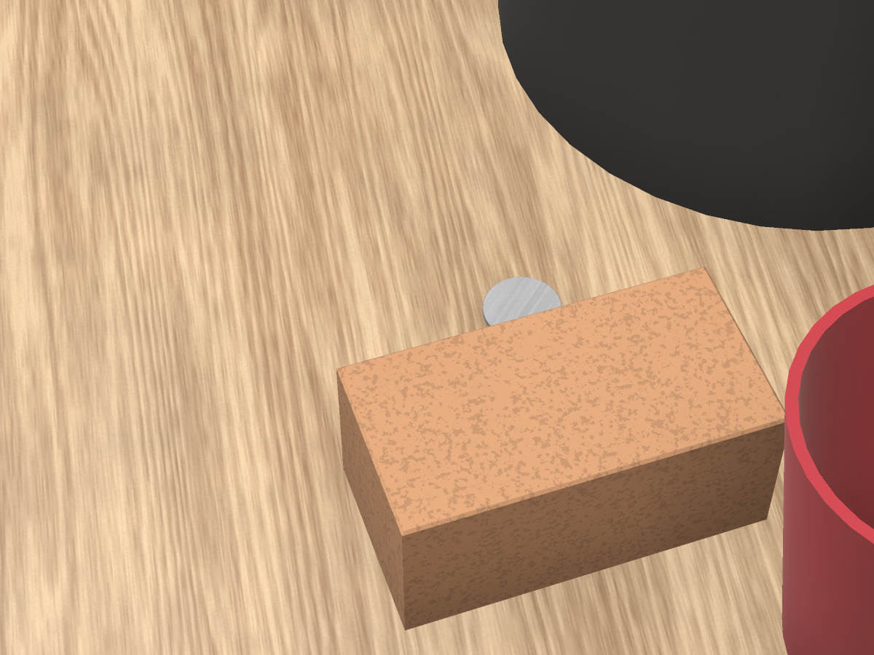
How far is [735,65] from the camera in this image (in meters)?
0.550

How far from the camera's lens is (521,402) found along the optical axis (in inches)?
19.74

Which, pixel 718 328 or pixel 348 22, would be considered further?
pixel 348 22

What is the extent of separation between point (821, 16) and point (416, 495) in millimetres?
171

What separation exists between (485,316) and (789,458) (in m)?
0.154

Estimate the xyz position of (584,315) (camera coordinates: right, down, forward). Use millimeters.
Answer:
(39, -3, 519)

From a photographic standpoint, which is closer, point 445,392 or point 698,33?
point 445,392

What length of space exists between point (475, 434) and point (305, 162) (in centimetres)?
15.4

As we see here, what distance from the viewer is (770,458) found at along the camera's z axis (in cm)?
51.0

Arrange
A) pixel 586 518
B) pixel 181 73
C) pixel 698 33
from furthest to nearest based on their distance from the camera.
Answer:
pixel 181 73
pixel 698 33
pixel 586 518

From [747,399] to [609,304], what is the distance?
0.150 feet

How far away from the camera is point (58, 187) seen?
2.007 feet

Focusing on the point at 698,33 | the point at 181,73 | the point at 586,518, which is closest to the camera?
the point at 586,518

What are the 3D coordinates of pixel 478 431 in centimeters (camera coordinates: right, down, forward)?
(1.1, 2.6, 49.6)

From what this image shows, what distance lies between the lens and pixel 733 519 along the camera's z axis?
529mm

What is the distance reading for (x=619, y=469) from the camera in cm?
48.9

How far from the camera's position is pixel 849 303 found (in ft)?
1.502

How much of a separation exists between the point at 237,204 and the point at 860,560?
0.828 feet

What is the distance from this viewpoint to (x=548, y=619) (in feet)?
1.700

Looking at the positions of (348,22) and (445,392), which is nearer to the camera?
(445,392)

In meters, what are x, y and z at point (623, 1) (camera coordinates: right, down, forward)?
(0.053, -0.092, 0.555)

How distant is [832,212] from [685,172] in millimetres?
46

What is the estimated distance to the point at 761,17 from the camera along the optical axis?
0.533 meters
